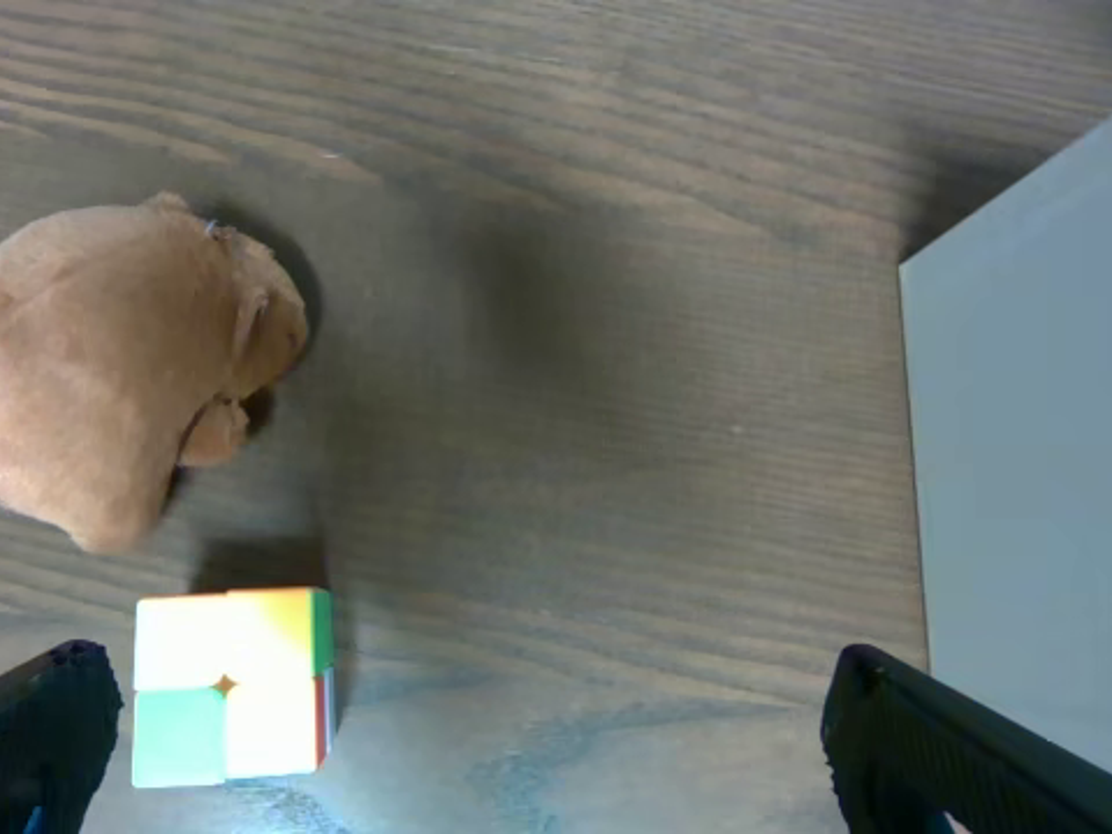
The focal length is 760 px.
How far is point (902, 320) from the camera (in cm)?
30.2
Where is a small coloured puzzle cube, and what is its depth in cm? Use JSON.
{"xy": [235, 675], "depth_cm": 20.5}
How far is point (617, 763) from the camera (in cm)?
25.4
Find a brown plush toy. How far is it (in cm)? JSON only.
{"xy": [86, 355], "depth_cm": 19.4}
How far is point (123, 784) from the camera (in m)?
0.24
